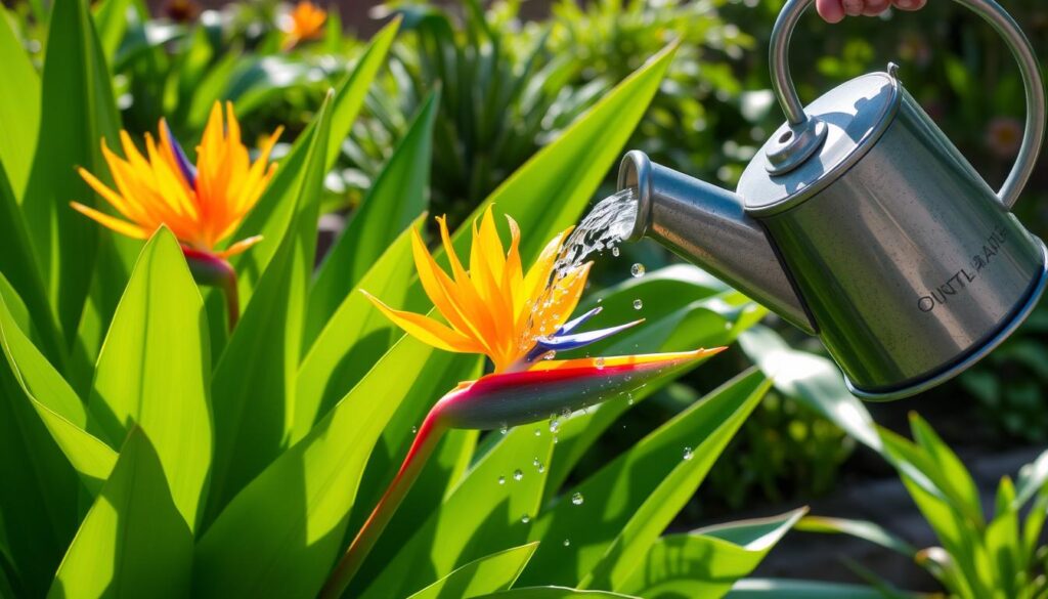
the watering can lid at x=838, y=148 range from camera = 1.090 m
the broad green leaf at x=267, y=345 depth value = 1.350 m
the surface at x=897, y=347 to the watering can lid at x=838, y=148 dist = 0.140 m
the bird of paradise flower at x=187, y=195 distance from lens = 1.373 m
